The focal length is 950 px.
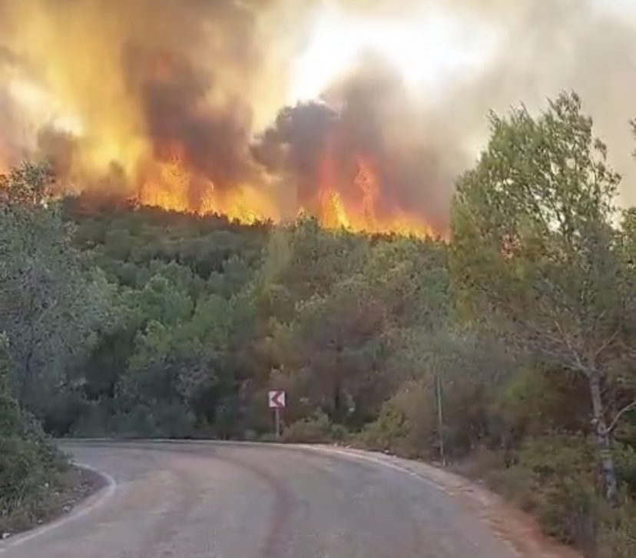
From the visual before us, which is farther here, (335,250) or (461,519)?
(335,250)

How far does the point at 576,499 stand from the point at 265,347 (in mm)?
37003

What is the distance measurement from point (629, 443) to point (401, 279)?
26622 mm

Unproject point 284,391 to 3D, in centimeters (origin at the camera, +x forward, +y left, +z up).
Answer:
(4809, 169, -570)

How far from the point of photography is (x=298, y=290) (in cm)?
5231

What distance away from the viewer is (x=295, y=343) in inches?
1900

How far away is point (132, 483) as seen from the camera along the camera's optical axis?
24.3m

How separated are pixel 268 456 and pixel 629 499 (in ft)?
53.2

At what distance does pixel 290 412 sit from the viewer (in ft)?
159

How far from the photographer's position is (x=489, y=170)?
18.3 metres

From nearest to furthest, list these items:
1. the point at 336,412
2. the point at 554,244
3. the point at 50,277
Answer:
the point at 554,244 → the point at 50,277 → the point at 336,412

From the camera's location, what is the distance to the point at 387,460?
3028cm

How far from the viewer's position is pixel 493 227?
1833cm

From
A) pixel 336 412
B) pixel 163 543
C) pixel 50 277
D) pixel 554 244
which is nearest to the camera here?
pixel 163 543

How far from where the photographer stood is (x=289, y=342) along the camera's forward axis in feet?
159

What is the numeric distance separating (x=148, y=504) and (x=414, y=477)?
7.50 meters

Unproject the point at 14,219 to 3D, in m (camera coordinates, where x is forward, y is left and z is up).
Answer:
(29.72, 9.50, 1.86)

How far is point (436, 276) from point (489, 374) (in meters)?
18.4

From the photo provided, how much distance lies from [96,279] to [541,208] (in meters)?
31.8

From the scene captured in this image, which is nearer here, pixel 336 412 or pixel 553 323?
pixel 553 323

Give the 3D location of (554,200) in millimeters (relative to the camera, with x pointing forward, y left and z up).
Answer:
(17766, -4431, 1458)

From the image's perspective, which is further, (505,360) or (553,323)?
(505,360)

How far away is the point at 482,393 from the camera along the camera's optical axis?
28.7m
